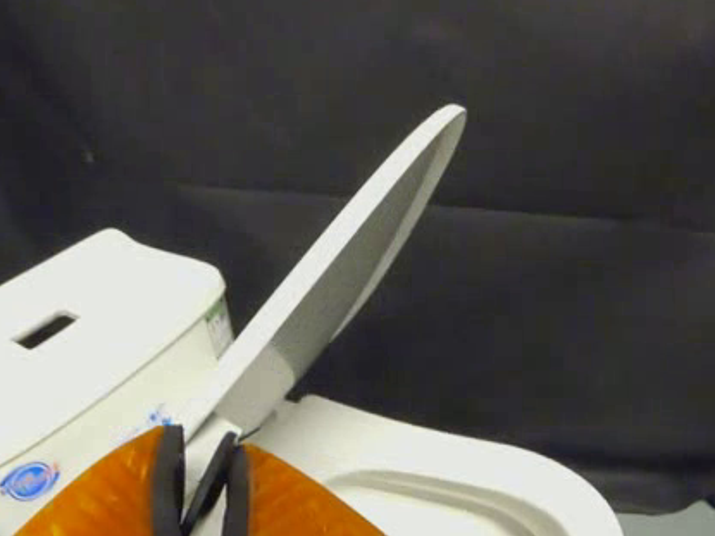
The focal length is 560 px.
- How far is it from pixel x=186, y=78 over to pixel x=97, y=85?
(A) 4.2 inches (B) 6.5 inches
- B
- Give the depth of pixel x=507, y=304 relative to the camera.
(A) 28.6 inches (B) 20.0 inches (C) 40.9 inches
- A
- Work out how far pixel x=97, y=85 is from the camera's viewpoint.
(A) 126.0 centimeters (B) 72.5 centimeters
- B
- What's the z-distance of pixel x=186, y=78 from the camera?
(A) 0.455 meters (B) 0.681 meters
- B
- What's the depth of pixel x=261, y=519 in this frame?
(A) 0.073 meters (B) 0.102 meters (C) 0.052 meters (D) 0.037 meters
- B
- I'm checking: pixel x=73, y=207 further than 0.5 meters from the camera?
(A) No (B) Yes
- B
